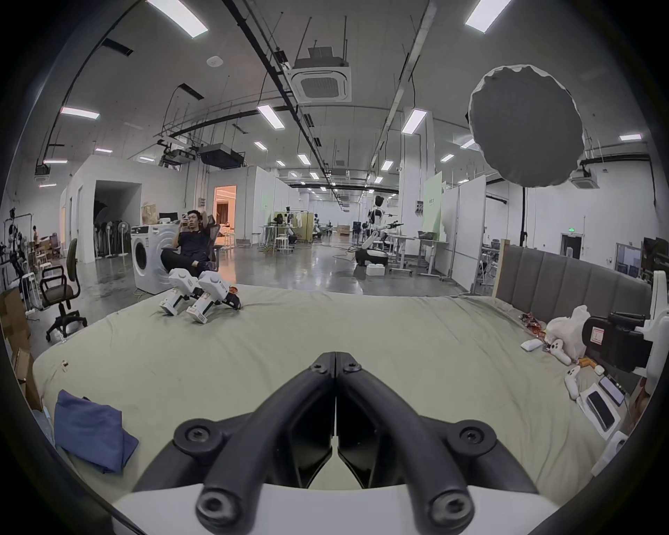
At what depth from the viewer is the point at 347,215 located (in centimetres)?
705.1

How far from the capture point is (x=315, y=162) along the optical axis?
7140 mm

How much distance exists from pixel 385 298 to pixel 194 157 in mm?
7951

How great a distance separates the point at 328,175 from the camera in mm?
7074

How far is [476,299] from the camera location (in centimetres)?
93.2

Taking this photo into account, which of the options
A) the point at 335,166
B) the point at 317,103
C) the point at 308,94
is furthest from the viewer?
the point at 335,166

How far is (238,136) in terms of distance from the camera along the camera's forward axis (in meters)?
5.485

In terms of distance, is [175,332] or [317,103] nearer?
[175,332]

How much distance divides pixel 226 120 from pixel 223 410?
592.7cm

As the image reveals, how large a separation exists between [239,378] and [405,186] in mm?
6163

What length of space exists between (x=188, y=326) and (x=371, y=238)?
389.3cm

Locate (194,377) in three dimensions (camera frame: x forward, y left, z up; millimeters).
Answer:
(342, 332, -259)

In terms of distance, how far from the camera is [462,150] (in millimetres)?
5232

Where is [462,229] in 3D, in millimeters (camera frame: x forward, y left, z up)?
(2852, -2141, 647)

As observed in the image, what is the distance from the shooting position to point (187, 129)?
147.01 inches

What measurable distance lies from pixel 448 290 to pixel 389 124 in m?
4.952

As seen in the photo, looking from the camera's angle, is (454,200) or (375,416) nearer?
(375,416)

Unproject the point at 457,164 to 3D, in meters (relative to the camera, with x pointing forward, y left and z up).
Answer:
(5.598, -4.418, 3.749)

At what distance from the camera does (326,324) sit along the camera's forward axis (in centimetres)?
69.9

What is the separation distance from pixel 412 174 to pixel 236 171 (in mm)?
6037

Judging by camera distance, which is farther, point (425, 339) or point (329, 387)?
point (425, 339)

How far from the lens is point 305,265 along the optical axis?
411.0 cm

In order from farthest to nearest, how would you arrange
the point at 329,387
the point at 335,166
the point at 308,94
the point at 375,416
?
the point at 335,166
the point at 308,94
the point at 329,387
the point at 375,416
